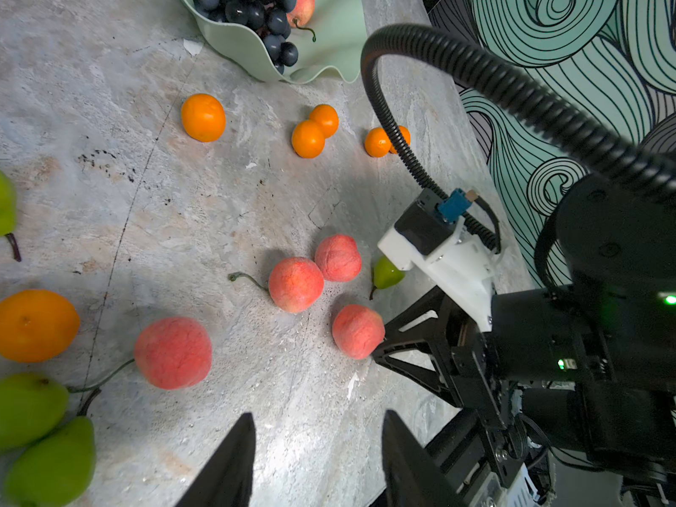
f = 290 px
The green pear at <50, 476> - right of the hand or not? No
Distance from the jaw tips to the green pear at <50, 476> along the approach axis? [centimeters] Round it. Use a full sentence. The gripper's remaining advance to be level with the green pear at <50, 476> is 1 centimeter.
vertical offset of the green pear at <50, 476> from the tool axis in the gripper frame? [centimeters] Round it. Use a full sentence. The up/down move of the end effector in its own frame that lines it up with the green pear at <50, 476> is 4 centimeters down.
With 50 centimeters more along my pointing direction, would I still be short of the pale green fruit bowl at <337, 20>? No
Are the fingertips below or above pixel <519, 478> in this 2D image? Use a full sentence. In the 2D image, the fingertips are above pixel <519, 478>.
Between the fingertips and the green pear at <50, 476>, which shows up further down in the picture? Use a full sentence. In the picture, the green pear at <50, 476> appears further down.
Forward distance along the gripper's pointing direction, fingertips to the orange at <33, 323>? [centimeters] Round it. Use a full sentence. Ignoring sideways offset, the orange at <33, 323> is ahead of the fingertips along the approach axis by 4 centimeters.
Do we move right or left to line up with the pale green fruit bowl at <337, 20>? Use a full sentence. Measured against the claw, the pale green fruit bowl at <337, 20> lies right.
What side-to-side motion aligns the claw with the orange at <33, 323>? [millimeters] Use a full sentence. Centering the tool tip on the orange at <33, 323> calls for a sideways translation of 128 millimeters left.
